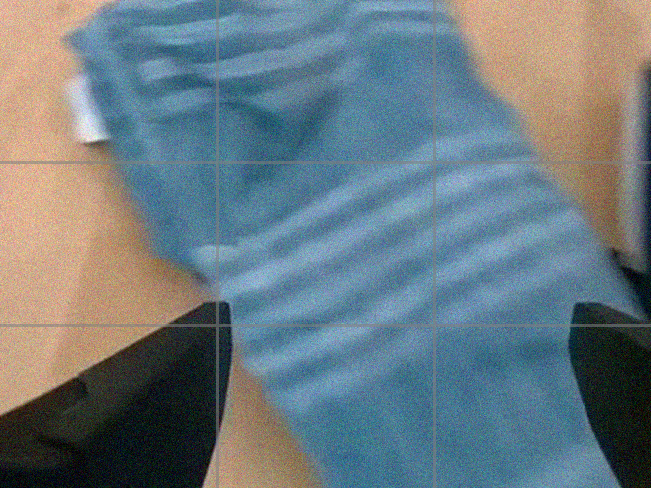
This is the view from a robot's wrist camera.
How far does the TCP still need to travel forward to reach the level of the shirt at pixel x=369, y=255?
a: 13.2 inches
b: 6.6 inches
b: 6.6 inches

